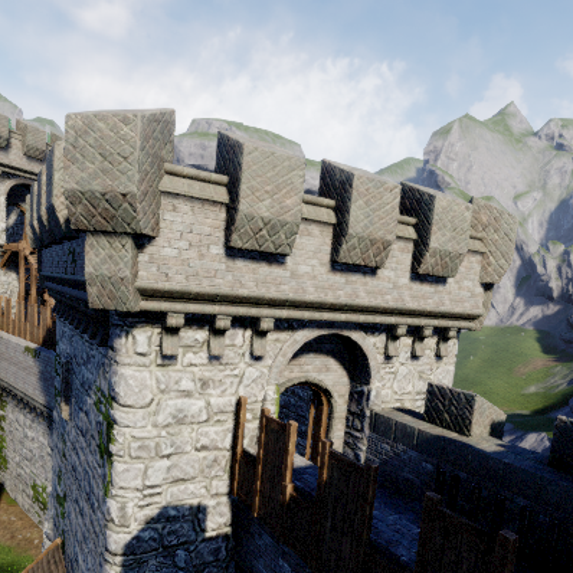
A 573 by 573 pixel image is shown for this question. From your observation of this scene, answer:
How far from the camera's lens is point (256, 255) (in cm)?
933

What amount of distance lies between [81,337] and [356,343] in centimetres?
715

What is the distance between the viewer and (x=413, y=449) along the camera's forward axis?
10.4m

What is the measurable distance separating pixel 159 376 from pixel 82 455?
14.4 ft

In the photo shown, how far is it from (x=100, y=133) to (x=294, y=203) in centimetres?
357

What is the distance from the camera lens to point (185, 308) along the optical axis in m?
8.60

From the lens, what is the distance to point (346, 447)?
483 inches

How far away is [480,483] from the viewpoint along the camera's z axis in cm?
897

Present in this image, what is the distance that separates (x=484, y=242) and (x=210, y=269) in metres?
8.15

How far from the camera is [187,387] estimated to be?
9103 mm

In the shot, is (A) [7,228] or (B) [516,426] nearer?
(A) [7,228]

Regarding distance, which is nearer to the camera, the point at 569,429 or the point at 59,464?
the point at 569,429

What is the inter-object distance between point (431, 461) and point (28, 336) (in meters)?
23.3

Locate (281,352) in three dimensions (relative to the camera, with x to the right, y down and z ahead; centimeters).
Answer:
(-12, 150, 1023)

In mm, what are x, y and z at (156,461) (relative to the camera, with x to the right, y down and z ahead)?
(-2633, 3528, 8768)

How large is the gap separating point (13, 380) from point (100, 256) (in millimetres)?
21667

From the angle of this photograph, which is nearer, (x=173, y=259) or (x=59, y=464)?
(x=173, y=259)

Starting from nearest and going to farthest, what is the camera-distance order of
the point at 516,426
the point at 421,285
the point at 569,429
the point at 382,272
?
the point at 569,429 → the point at 382,272 → the point at 421,285 → the point at 516,426

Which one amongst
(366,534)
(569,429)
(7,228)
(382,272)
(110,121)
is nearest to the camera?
(366,534)

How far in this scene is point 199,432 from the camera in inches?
365

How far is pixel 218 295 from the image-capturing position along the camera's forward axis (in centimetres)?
887

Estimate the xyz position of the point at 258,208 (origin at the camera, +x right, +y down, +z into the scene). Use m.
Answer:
(-0.53, -1.38, 8.72)

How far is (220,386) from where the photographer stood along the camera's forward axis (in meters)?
9.51
